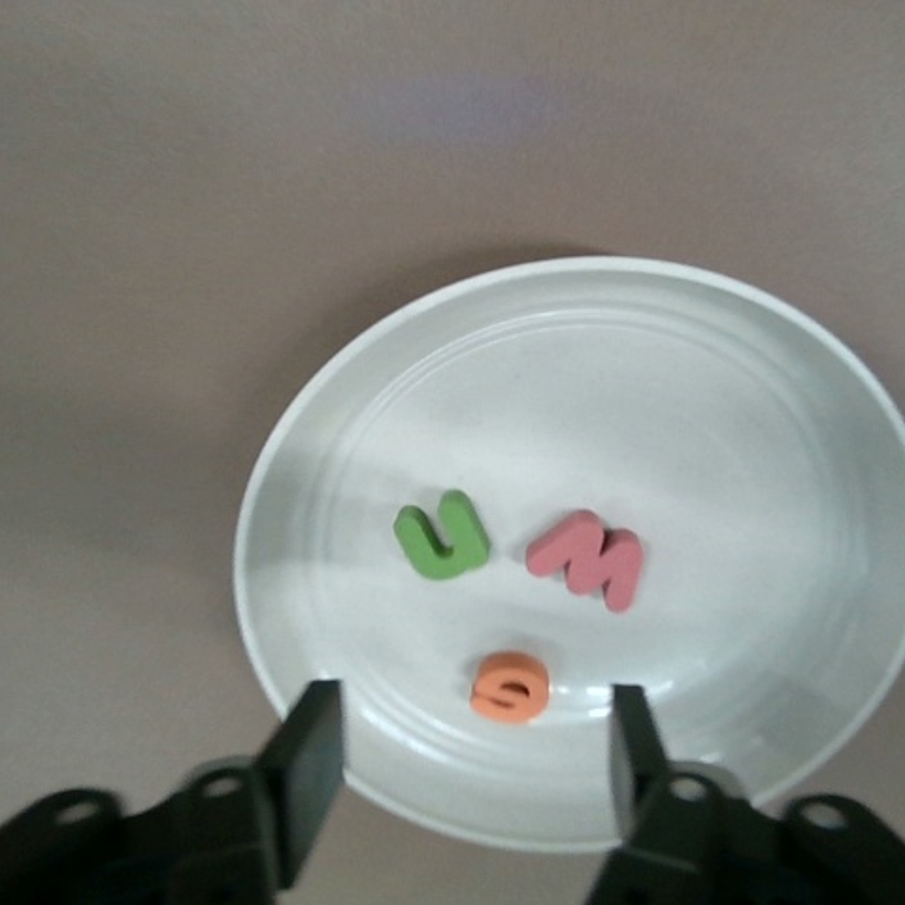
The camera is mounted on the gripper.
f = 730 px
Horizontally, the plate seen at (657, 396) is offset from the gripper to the right.
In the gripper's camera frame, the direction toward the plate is up.
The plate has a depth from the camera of twenty-one centimetres.
